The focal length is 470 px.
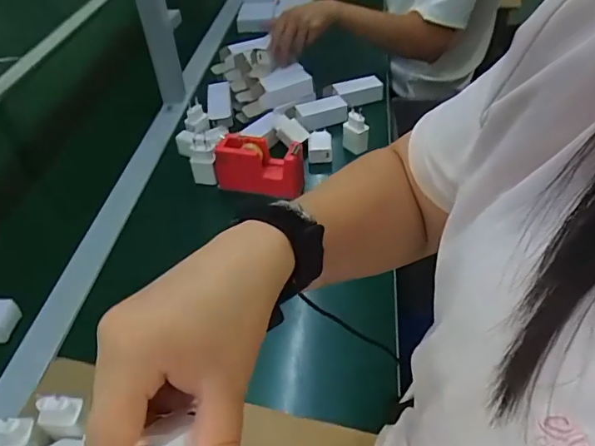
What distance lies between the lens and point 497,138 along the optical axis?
22.0 cm

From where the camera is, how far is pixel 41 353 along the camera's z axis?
25.68 inches

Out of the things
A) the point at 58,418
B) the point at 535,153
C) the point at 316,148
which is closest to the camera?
the point at 535,153

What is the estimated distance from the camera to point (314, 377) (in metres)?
0.53

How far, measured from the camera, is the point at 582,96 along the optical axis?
0.629 feet

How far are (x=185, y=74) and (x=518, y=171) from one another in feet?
3.30

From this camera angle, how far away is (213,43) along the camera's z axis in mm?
1220

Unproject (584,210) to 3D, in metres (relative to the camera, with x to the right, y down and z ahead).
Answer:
(0.103, -0.005, 0.175)

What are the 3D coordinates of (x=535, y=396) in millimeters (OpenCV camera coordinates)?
(89, 65, 182)

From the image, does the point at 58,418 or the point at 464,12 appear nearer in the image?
the point at 58,418

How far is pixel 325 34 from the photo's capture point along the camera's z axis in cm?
90.8

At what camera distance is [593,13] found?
0.20m

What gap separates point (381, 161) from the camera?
34.7 centimetres

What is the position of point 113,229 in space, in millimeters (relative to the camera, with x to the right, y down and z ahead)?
(-341, 11, 861)

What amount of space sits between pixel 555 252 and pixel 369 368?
385 mm

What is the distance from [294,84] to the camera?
34.29 inches

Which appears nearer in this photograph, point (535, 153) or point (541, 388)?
point (541, 388)

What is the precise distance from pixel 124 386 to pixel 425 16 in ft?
3.17

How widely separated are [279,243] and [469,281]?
91 mm

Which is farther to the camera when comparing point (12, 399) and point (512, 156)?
point (12, 399)

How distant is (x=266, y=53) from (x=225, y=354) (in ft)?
2.60

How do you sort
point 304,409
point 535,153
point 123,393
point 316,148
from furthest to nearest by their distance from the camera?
point 316,148 > point 304,409 > point 535,153 > point 123,393

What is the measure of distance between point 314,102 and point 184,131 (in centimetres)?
24.0
